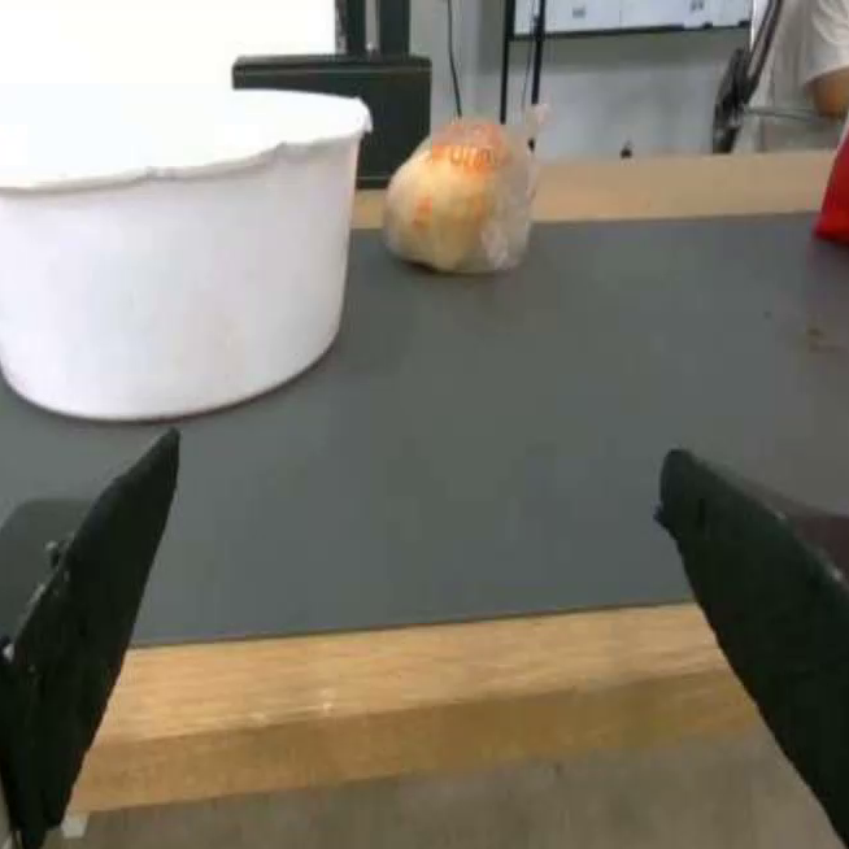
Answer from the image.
distance from camera to the black box @ column 393, row 82 (centimeters) = 62.7
sensor-to-bag @ column 462, row 192 distance (centimeters) = 41.0
the bag @ column 462, row 192 physical width (centimeters) = 9.7
